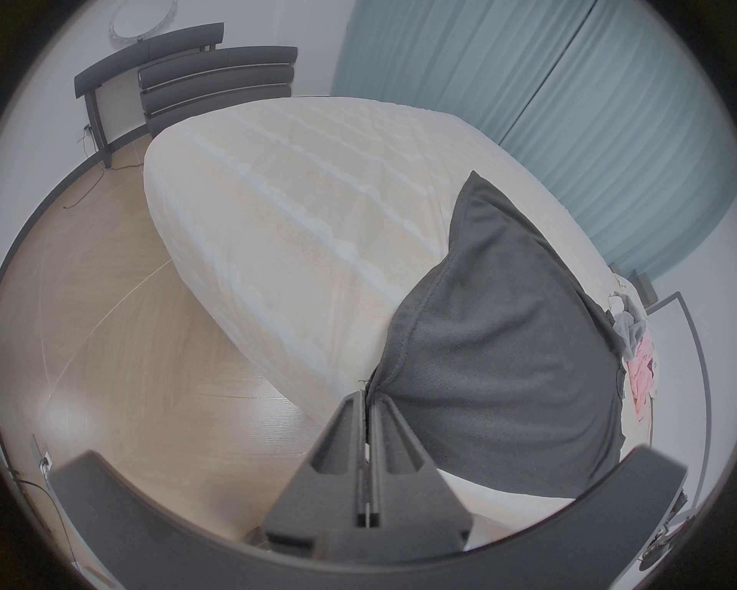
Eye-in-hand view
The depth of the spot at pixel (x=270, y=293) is 12.8 centimeters.
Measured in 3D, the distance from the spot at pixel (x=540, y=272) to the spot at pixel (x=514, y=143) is 146.0 centimeters.
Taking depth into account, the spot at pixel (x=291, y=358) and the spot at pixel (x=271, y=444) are 44.1 centimeters apart.
